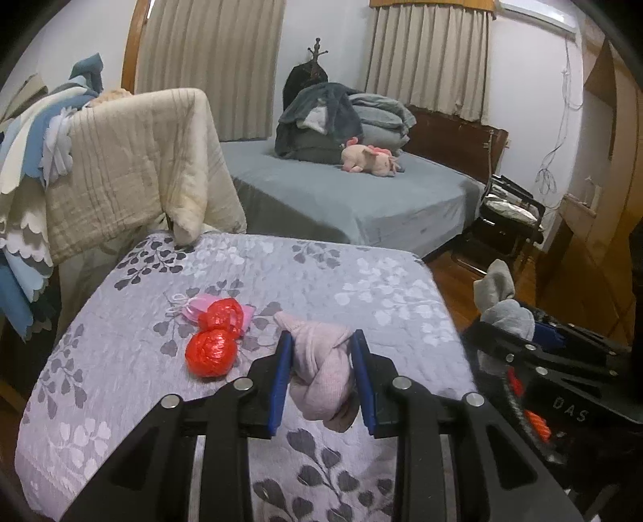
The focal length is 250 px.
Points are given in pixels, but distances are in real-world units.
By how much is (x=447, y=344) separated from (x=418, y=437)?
0.28 meters

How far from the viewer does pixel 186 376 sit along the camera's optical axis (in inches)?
8.56

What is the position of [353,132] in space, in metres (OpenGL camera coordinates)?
(0.182, 0.796, -1.217)

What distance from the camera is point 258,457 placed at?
0.545 feet

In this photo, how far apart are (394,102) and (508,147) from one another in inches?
53.57

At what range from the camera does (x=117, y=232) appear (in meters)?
0.36

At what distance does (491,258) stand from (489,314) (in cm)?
187.6

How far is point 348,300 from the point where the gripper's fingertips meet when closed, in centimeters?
21.8

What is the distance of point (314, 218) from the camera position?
0.72 metres

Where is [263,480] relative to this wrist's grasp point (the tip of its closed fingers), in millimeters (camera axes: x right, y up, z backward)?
(-48, -139, -18)

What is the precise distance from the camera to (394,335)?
0.982 feet

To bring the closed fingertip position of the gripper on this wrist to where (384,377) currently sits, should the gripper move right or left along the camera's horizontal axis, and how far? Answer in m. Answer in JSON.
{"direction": "right", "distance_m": 0.024}

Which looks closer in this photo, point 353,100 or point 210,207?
point 210,207

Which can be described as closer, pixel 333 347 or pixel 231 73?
pixel 333 347

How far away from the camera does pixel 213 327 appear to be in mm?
232

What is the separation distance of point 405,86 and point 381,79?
1.085ft

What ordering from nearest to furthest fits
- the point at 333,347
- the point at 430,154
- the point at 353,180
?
the point at 333,347 < the point at 353,180 < the point at 430,154

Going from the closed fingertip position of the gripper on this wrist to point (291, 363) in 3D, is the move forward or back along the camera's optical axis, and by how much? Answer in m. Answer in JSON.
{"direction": "back", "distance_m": 0.023}

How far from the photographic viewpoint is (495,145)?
160.3 cm

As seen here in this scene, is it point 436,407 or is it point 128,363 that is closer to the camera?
point 436,407

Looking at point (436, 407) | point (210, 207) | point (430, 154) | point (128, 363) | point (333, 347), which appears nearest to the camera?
point (436, 407)

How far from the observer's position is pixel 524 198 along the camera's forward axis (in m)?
1.01

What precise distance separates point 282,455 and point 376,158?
1.26m

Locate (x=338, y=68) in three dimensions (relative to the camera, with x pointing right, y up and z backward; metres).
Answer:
(0.223, 2.639, -2.345)

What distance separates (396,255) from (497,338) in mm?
338

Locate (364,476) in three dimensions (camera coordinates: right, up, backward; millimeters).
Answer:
(38, -177, -158)

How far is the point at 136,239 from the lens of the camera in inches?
16.45
